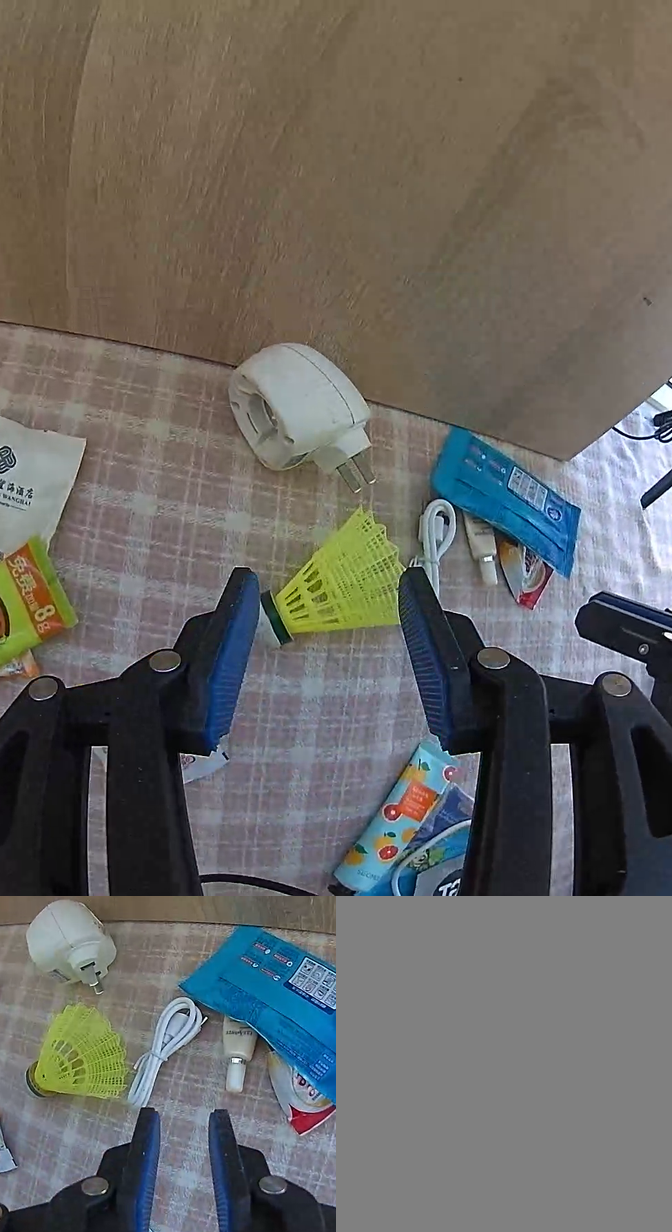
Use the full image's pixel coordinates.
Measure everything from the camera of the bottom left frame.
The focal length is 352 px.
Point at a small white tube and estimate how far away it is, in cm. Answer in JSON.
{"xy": [237, 1055], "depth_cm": 20.4}
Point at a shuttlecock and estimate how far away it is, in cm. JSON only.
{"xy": [83, 1061], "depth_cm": 22.1}
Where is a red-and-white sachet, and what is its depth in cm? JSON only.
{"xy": [311, 1101], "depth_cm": 18.9}
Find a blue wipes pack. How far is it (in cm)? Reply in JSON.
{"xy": [291, 998], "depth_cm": 19.8}
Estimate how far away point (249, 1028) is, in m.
0.209
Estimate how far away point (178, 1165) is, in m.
0.208
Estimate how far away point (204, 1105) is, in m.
0.213
